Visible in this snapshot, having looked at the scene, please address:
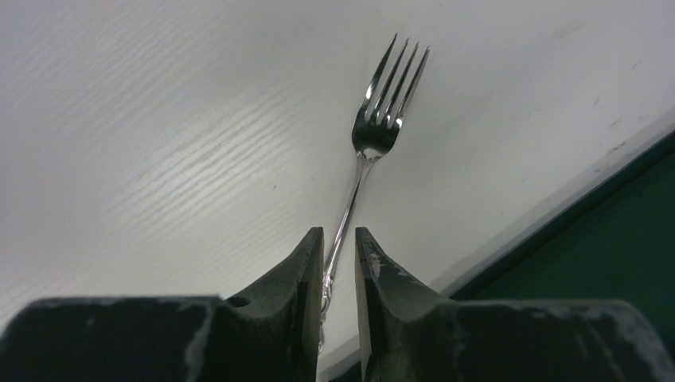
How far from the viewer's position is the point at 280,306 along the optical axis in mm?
68

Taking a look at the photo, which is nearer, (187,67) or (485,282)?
(187,67)

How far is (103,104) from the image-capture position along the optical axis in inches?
7.35

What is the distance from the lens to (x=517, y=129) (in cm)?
20.7

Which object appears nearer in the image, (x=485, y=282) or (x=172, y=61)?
(x=172, y=61)

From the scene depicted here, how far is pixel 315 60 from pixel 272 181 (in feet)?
0.24

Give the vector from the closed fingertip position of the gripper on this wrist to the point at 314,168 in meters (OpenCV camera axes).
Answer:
(-0.014, -0.032, 0.051)

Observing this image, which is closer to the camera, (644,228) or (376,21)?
(376,21)

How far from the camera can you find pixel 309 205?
204mm

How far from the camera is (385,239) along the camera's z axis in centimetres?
21.0

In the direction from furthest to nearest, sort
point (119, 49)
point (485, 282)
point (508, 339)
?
point (485, 282)
point (119, 49)
point (508, 339)

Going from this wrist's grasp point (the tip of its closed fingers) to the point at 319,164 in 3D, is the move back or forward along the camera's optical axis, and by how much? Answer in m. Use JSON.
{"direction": "forward", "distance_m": 0.051}

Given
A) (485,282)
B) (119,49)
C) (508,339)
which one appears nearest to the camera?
(508,339)

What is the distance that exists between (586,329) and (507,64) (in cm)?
20.4

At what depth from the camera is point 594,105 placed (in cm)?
20.8

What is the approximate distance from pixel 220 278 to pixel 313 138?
100mm

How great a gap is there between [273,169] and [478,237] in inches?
5.23

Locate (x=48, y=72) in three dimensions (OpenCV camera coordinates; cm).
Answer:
(-15.8, -6.4, 18.2)

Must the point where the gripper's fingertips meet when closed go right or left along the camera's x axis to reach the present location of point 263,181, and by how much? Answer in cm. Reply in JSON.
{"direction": "left", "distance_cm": 4.4}

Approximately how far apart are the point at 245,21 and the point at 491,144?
158 mm

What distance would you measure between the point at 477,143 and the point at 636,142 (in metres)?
0.10

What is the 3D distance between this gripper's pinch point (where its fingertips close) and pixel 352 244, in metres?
0.06

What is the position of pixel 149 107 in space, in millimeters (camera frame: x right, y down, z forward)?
(-107, -47, 188)

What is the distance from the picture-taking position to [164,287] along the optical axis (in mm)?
205

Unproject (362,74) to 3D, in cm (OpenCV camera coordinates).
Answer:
(1.1, -6.7, 19.4)

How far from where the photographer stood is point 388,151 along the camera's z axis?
0.20 meters

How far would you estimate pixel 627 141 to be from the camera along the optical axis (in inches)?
8.41
